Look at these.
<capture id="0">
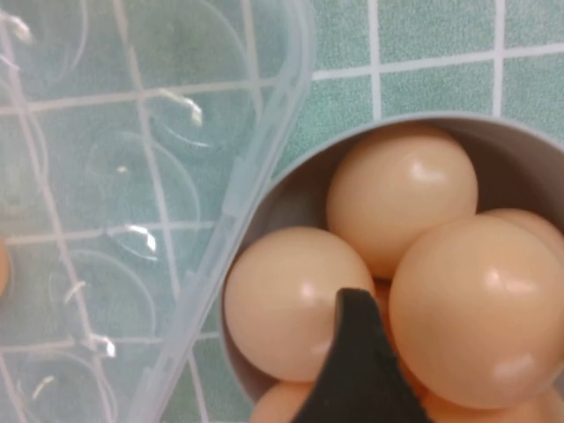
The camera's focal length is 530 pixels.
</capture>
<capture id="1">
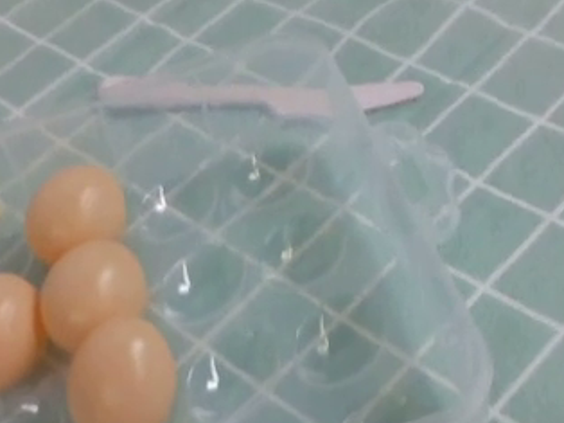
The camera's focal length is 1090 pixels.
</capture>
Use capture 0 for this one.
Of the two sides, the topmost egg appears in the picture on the right.
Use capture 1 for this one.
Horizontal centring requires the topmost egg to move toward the right.
